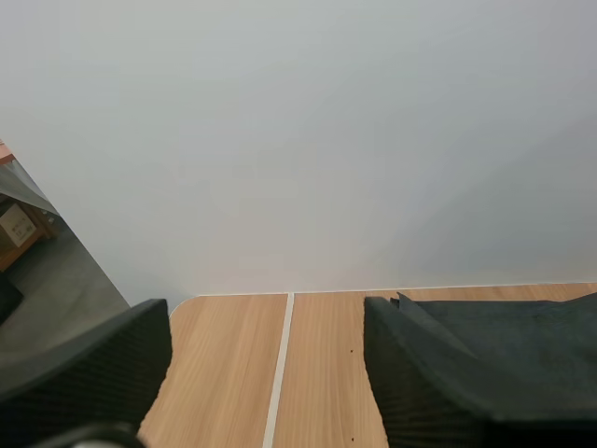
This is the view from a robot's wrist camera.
depth at the surface at <291, 323> ... 58.6 cm
depth at the surface at <42, 77> ... 43.4 cm
the surface at <321, 391> or the surface at <185, 64> farther away ... the surface at <321, 391>
depth to the surface at <404, 35> ... 36.8 cm
the surface at <396, 57> range from camera ... 38.2 cm
Distance (the surface at <122, 245>, the surface at <42, 77>) ... 27.7 cm
